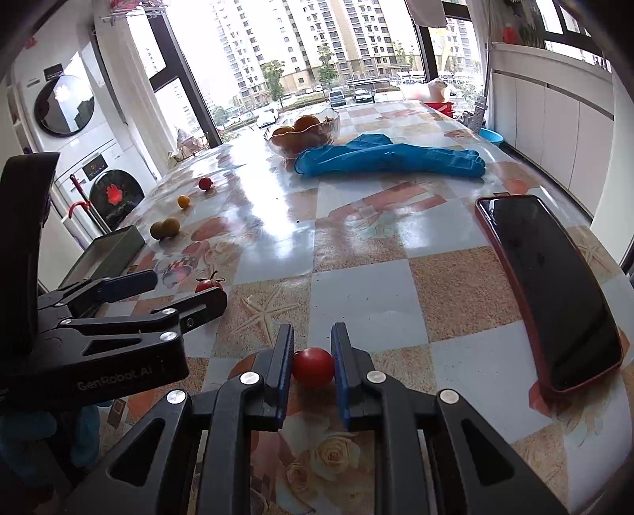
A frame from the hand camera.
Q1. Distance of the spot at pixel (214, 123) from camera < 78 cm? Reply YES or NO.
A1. NO

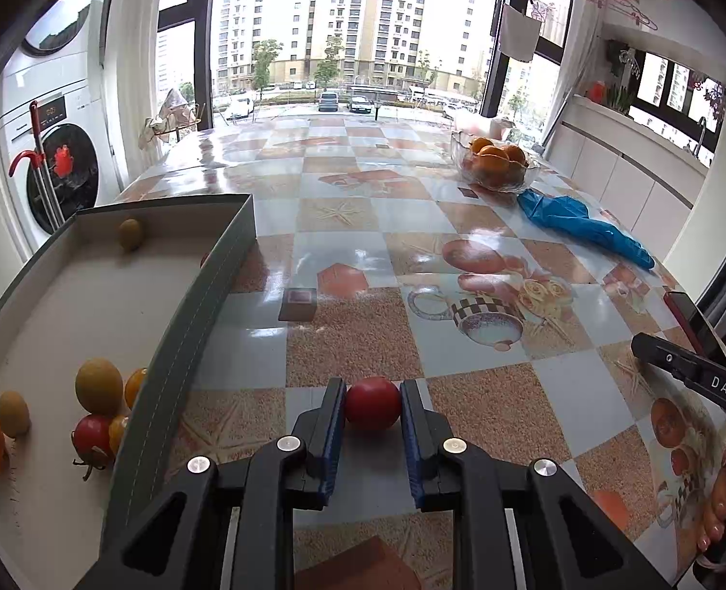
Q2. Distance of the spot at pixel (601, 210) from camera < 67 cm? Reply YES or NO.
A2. YES

